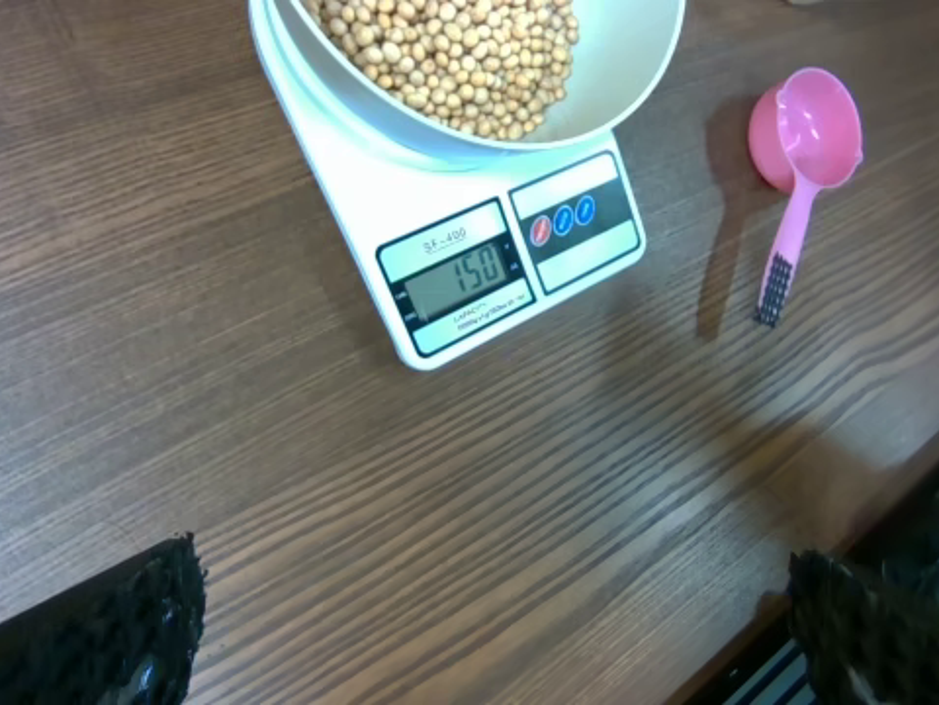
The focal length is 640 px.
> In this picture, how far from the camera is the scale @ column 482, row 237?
Roughly 30.2 centimeters
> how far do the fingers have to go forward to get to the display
Roughly 21.6 centimeters
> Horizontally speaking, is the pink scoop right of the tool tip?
Yes
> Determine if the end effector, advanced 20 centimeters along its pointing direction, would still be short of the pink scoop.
Yes
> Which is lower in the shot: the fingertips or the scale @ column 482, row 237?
The fingertips
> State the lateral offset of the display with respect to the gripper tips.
2.1 centimeters to the left
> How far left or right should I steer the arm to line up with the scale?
1.5 centimeters to the left
